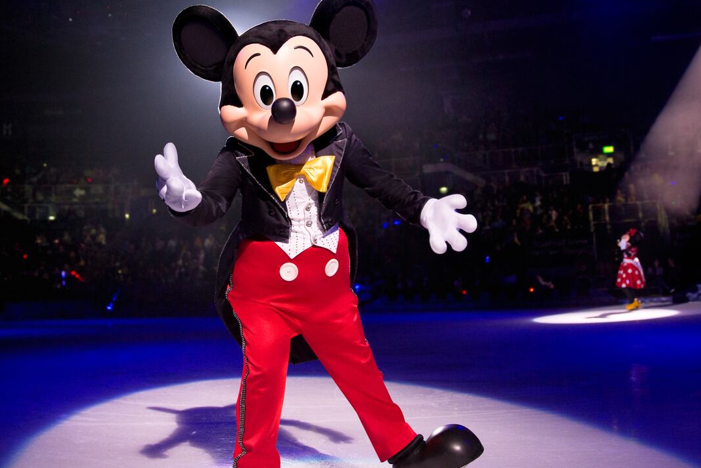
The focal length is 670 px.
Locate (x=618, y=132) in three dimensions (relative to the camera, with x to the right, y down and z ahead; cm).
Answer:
(596, -228, 1532)

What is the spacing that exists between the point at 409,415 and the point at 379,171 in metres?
1.27

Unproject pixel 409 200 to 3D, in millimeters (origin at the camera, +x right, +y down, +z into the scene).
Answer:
(192, -112, 2246)

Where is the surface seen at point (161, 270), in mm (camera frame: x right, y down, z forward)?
(-4106, 795, 14361)

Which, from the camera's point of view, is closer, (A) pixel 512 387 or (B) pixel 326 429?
(B) pixel 326 429

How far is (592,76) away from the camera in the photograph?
52.6 feet

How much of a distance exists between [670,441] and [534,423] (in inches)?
20.5

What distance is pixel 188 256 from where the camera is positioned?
14370mm

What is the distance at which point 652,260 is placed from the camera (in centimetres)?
1245

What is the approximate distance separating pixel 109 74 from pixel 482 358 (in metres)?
13.3

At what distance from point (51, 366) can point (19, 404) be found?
1.76m

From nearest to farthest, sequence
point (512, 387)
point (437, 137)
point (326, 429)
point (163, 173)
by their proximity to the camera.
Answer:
1. point (163, 173)
2. point (326, 429)
3. point (512, 387)
4. point (437, 137)

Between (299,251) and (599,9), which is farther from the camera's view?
(599,9)

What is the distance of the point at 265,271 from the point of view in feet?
6.60

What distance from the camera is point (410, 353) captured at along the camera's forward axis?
215 inches

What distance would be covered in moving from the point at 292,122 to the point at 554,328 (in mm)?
5758

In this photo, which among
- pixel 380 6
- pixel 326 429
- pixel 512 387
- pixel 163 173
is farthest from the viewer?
pixel 380 6

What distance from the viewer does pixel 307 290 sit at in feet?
6.61

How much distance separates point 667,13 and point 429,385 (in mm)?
13846

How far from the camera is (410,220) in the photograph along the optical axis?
2250 millimetres

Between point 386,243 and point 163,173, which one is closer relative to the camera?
point 163,173

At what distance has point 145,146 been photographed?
1691 centimetres

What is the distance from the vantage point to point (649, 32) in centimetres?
1526
